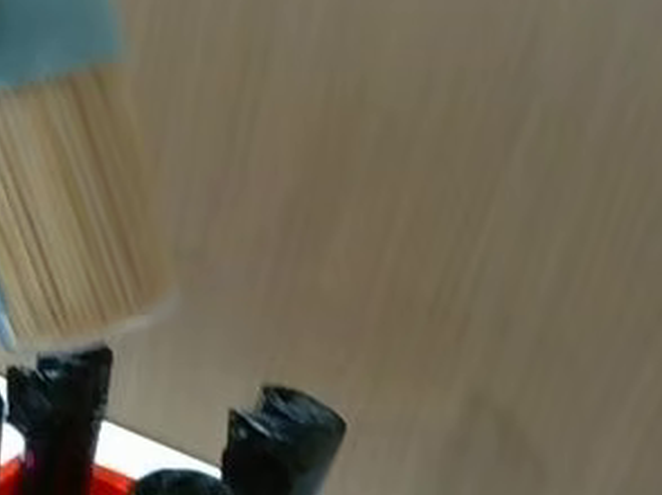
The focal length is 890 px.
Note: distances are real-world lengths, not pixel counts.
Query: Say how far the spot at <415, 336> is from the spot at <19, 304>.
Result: Roughly 434 millimeters.
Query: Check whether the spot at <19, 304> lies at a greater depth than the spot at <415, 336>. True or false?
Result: False.
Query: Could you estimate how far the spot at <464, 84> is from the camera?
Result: Roughly 559 millimeters.
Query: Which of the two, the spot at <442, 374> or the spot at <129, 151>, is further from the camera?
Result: The spot at <442, 374>.
